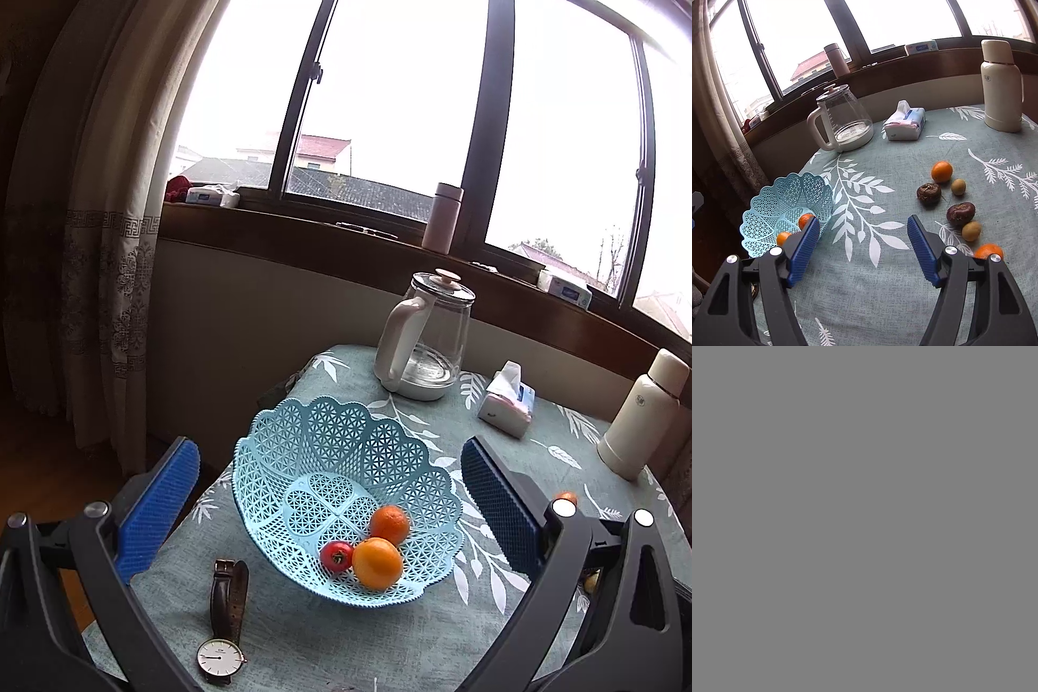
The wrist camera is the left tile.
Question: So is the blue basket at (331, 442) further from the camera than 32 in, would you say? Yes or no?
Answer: no

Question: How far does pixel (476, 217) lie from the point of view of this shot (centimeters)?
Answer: 77.0 cm

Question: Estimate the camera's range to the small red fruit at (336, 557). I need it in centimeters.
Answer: 21.7 cm

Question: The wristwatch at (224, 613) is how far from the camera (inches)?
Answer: 6.1 in

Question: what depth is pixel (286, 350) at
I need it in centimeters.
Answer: 82.6 cm

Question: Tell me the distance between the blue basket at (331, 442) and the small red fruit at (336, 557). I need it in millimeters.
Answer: 138 mm

